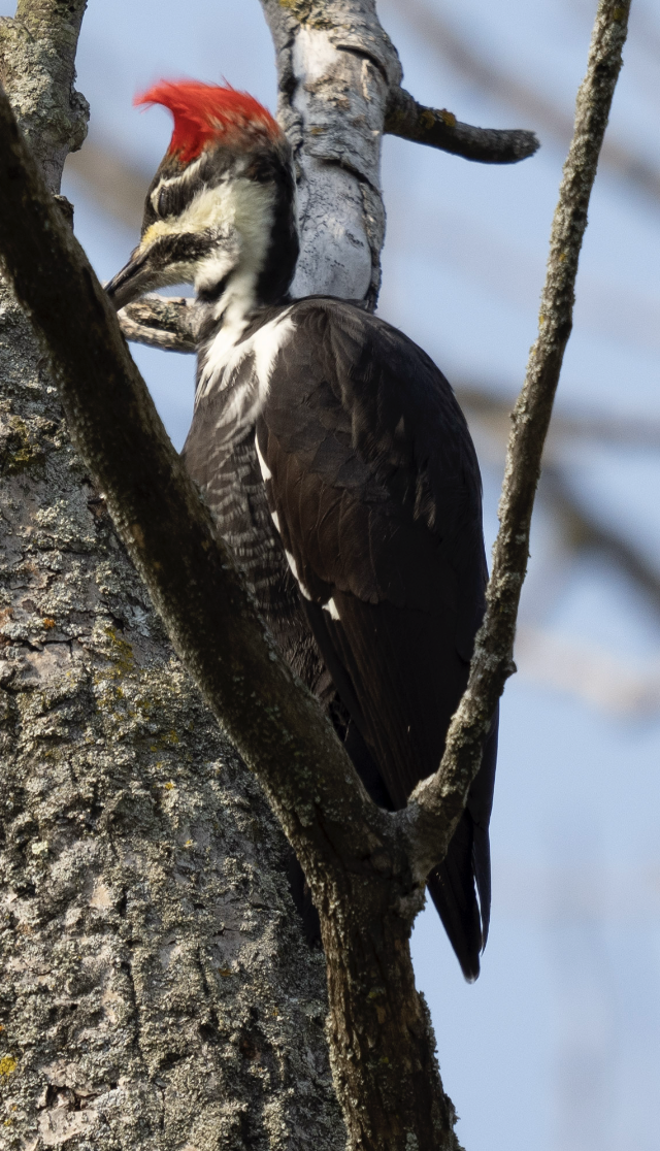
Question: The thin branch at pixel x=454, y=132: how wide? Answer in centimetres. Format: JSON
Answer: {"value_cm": 1.7}

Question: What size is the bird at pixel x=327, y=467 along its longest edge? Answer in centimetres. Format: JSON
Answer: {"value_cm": 39.2}

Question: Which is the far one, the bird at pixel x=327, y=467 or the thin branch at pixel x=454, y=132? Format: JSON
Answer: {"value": "thin branch"}

